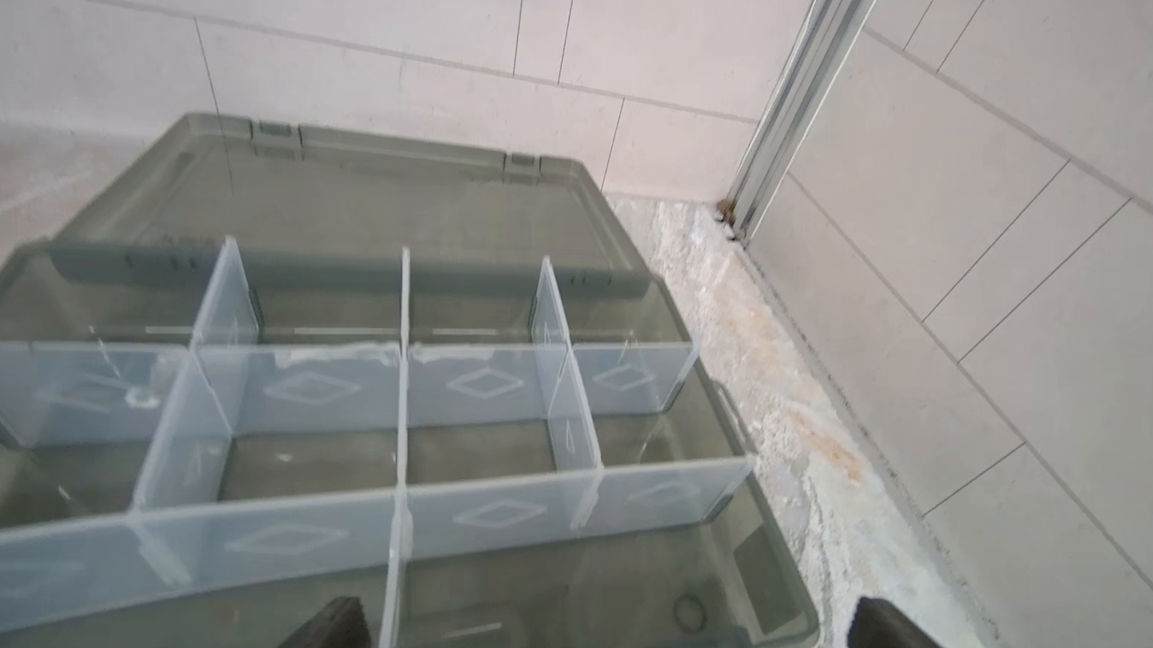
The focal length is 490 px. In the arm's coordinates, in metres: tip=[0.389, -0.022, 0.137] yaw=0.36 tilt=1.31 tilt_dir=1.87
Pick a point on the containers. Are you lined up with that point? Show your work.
Containers: pixel (472, 451)
Going straight down, the gripper lands: below the image
Error right in the image: about -0.040 m
Error up in the image: about 0.121 m
Image right, in the arm's axes = (cos(yaw), sin(yaw)) = (cos(0.36), sin(0.36)) = (0.936, 0.352)
Image up, in the arm's axes = (-sin(yaw), cos(yaw)) = (-0.352, 0.936)
Move = error right * image right + error up * image up = -0.040 * (0.936, 0.352) + 0.121 * (-0.352, 0.936) = (-0.080, 0.099) m
New position = tip + move = (0.389, -0.022) + (-0.080, 0.099) = (0.309, 0.077) m
Length of the move = sqrt((-0.080)^2 + 0.099^2) = 0.127 m
Lined up (within 0.02 m)? 0.127 >= 0.02, so no
